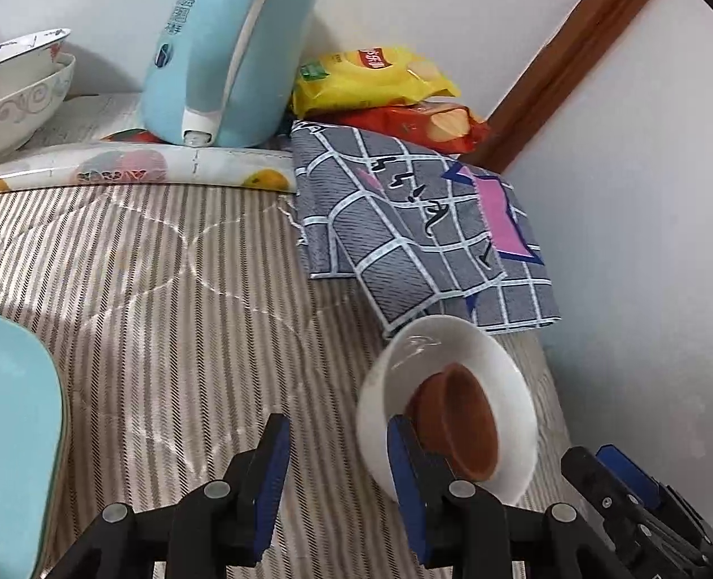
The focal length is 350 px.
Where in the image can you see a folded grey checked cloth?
(418, 226)

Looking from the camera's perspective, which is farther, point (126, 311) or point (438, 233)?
point (438, 233)

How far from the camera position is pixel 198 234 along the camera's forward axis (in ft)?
0.764

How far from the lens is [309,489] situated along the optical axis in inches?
6.59

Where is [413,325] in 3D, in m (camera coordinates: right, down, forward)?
(0.031, 0.020, 0.189)

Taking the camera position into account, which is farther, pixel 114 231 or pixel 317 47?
pixel 317 47

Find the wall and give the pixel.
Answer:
(655, 226)

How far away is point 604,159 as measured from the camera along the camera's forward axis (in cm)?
37.4

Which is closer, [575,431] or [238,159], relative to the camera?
[238,159]

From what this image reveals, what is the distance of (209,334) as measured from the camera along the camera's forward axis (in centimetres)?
19.4

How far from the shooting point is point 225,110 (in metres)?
0.245

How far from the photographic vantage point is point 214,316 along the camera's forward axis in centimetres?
20.3

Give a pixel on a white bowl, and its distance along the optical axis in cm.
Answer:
(485, 350), 21.7 cm

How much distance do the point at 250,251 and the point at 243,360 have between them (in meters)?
0.086

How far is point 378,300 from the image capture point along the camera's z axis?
8.34 inches

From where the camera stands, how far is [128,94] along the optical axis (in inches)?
11.79

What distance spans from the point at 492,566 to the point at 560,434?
0.326 meters

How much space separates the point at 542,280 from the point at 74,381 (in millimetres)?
407

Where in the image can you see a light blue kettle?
[226,46]

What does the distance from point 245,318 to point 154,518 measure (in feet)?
0.538

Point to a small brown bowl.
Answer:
[457, 424]

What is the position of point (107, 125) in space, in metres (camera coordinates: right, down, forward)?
(-0.246, -0.179, 0.257)
